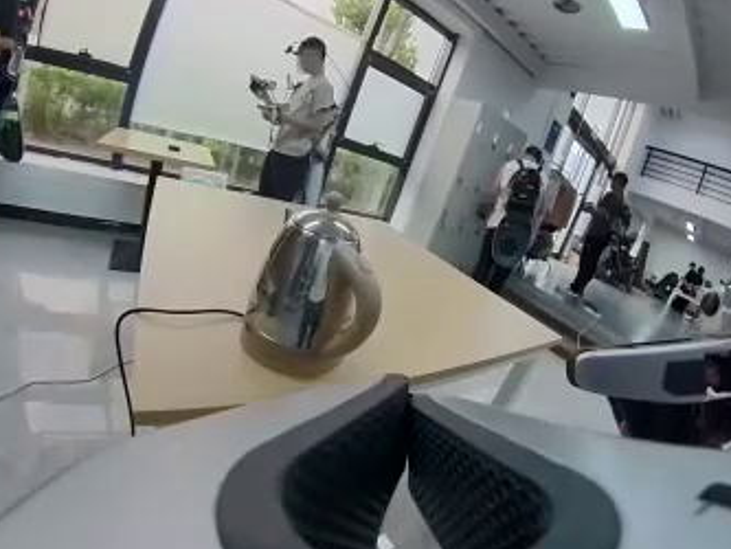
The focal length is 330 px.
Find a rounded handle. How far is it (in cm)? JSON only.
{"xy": [363, 279], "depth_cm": 36.7}
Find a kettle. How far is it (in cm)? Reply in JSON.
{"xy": [312, 308], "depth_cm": 40.8}
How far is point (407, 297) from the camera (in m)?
0.81
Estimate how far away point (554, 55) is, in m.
3.32
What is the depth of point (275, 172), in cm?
212.1
